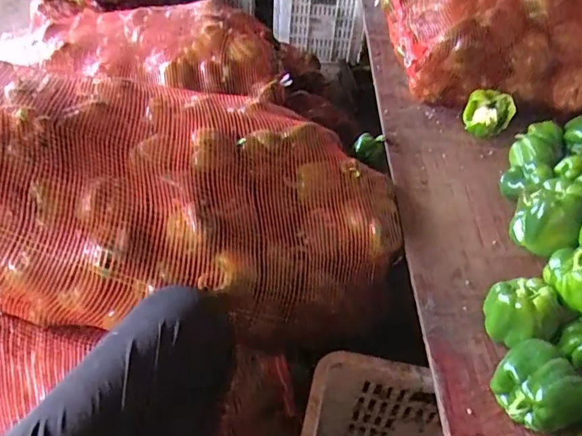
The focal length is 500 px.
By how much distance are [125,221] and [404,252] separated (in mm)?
384

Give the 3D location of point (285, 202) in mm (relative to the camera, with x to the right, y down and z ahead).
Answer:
(-8, -23, 711)

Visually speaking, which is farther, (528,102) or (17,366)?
(528,102)

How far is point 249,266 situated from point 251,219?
70 millimetres

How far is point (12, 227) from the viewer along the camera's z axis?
1.871ft

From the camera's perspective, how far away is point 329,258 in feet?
2.306

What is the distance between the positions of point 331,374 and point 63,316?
35.3cm

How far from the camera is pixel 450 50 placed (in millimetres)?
887

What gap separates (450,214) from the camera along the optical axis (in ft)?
2.541

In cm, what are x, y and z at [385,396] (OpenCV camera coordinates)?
(12.7, 24.0, 66.7)

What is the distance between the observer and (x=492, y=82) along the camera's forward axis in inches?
38.62

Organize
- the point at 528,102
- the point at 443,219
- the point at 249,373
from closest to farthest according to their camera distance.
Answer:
the point at 249,373 < the point at 443,219 < the point at 528,102

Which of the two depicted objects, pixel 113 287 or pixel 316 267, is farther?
pixel 316 267

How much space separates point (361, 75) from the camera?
164.9 cm

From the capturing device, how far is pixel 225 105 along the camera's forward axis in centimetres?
85.1

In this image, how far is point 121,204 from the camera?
603 millimetres

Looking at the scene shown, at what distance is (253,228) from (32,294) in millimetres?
286

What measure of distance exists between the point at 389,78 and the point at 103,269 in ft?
2.390

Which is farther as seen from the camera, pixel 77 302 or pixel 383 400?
pixel 383 400

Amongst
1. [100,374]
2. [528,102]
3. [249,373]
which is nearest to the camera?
[100,374]

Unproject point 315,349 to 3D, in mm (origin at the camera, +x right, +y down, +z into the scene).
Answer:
(34, 182, 685)

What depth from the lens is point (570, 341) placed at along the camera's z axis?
54.4 cm

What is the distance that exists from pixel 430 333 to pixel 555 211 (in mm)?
229
